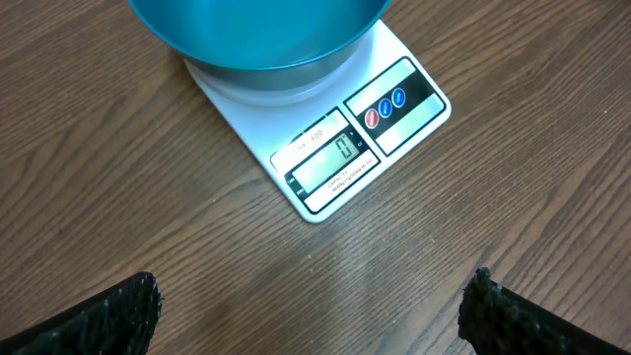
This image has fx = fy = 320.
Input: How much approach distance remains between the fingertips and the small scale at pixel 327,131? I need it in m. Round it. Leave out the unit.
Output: 0.17
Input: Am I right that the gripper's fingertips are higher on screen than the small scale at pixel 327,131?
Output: no
